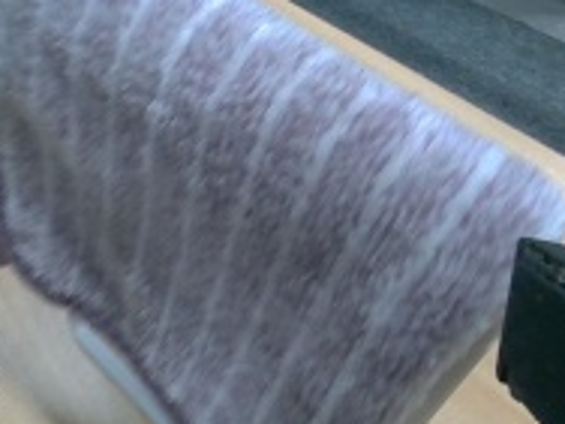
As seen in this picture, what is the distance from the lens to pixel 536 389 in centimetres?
9.1

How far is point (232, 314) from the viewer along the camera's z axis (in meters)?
0.160

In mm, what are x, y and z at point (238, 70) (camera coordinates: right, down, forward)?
(-10, -30, 138)

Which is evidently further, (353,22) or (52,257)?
(353,22)

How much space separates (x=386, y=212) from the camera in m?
0.132

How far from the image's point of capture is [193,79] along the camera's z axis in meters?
0.140

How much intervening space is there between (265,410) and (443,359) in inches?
1.84

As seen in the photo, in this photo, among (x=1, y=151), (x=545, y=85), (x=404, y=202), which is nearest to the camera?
(x=404, y=202)

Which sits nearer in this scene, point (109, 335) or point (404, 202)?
point (404, 202)

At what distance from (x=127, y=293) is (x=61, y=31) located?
74 mm

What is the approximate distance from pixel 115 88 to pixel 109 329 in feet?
0.261

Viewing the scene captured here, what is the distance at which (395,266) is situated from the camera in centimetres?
13.4

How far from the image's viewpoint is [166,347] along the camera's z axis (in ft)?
0.588

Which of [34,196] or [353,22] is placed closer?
[34,196]

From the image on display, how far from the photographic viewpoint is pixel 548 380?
3.47 inches

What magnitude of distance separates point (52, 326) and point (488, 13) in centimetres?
146.1

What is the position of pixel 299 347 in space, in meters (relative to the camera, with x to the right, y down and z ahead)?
(0.003, 0.031, 0.150)

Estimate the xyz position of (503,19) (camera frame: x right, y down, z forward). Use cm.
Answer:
(48.1, -42.6, 154.7)

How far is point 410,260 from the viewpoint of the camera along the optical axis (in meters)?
0.132

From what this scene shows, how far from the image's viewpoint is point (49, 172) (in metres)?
0.180

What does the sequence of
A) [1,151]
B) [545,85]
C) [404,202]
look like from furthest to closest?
[545,85]
[1,151]
[404,202]

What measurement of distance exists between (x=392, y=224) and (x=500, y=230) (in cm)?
2.0

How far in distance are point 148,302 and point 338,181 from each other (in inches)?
2.85
